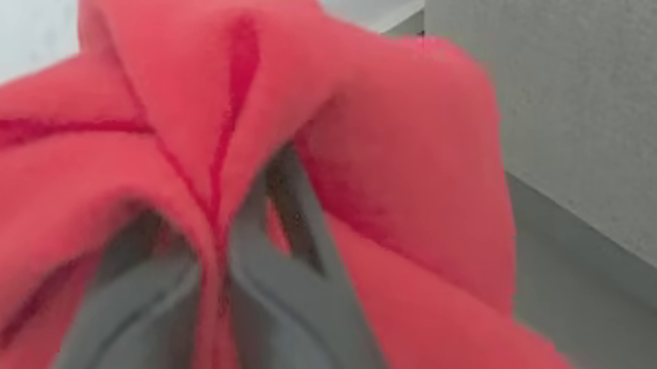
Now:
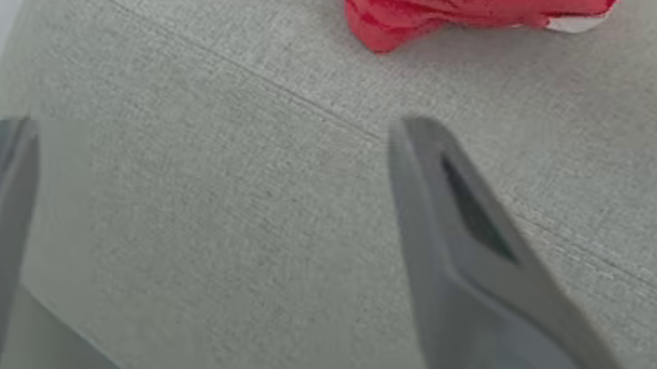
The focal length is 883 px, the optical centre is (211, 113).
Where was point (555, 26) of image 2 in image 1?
out of view
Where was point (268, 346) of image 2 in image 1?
out of view
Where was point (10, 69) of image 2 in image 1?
out of view
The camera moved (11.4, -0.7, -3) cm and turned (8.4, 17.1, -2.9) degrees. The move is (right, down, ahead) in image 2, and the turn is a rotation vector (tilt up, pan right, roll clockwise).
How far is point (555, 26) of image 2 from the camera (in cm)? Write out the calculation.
Same point in image 1: out of view, so can't triangulate
Estimated depth ~ 42.4 cm
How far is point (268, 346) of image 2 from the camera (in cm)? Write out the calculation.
Same point in image 1: out of view, so can't triangulate
Estimated depth ~ 43.4 cm
